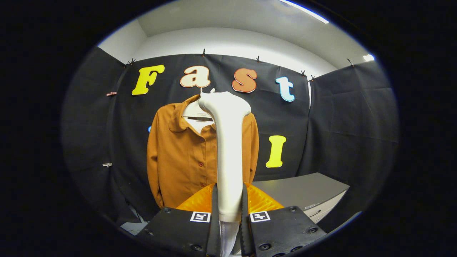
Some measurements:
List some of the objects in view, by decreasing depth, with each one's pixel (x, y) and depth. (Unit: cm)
1. yellow letter cutout: [277, 141], 92.5 cm
2. blue letter cutout: [285, 85], 90.1 cm
3. yellow letter cutout: [147, 75], 67.8 cm
4. black curtain: [132, 116], 66.9 cm
5. white clothes hanger: [192, 111], 41.5 cm
6. brown button-up shirt: [181, 161], 38.9 cm

